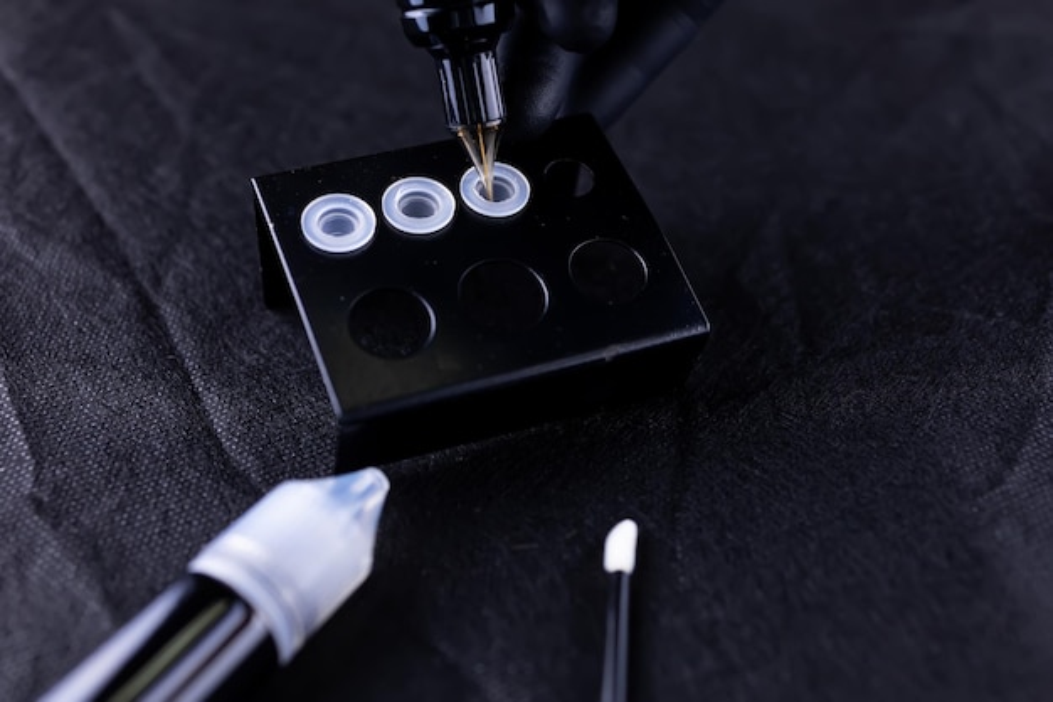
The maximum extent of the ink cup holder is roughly 0.06 m.
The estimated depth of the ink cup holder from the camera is 0.25 m.
